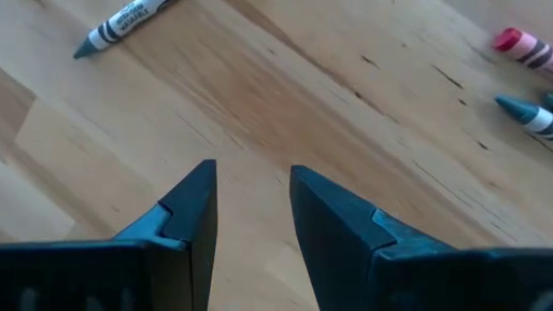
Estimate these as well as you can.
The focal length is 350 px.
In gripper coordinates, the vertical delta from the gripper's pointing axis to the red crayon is 4 centimetres up.
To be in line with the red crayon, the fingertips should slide 9 centimetres to the right.
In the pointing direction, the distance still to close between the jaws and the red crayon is 3 centimetres.
